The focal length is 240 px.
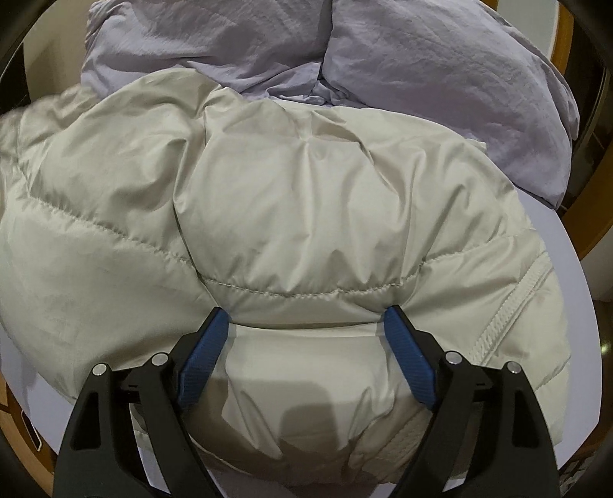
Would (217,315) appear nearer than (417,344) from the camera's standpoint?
No

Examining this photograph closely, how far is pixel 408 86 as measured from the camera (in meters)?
0.26

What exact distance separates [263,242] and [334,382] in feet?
0.23

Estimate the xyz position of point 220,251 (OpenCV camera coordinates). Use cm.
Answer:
(-3.8, 0.1, 10.1)

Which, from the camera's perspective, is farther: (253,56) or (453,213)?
(253,56)

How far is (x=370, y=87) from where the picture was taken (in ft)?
0.93

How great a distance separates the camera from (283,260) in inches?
3.88

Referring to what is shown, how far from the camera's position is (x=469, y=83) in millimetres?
211

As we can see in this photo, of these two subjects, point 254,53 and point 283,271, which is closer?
point 283,271

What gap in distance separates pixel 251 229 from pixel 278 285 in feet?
0.09

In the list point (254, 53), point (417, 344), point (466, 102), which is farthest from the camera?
point (254, 53)

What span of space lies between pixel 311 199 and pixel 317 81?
1.117 ft

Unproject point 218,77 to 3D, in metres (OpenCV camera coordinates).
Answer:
(-0.144, -0.284, 0.295)

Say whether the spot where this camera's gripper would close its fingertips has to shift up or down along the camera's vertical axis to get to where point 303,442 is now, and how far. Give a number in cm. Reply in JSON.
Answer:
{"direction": "down", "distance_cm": 4.9}

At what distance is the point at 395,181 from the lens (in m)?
0.11

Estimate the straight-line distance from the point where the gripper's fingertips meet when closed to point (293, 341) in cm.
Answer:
2.5

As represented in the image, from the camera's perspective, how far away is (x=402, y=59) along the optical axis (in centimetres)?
22.9

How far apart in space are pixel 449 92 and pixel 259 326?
0.37 metres

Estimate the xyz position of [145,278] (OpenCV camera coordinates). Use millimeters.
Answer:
(-73, 13, 89)

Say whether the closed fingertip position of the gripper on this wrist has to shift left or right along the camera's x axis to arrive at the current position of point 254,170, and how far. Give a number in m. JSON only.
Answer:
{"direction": "left", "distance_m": 0.026}

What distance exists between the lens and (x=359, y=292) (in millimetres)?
101

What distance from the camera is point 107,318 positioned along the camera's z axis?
0.243 feet

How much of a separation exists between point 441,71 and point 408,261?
31.5 cm

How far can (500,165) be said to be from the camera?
273 mm

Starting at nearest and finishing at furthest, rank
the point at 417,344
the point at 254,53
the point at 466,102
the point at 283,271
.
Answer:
the point at 417,344, the point at 283,271, the point at 466,102, the point at 254,53

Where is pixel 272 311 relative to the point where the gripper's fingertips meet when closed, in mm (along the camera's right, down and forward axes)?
(-16, -9, -26)

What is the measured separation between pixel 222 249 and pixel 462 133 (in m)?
0.38
